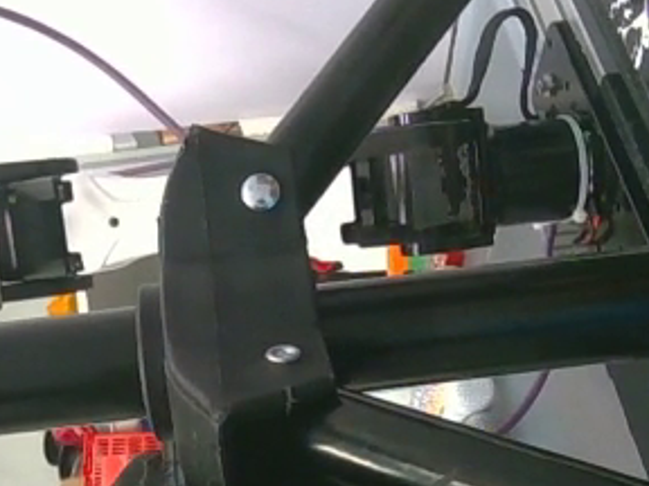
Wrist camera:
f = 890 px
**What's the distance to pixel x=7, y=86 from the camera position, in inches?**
Around 32.3 in.

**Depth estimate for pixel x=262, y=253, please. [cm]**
About 13.3 cm from the camera.

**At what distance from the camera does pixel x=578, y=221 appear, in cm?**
Approximately 56.1 cm.

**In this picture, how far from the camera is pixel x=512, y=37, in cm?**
Maybe 69.8 cm.

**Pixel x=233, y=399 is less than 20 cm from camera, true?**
Yes.

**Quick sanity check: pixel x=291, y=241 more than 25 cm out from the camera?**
No.

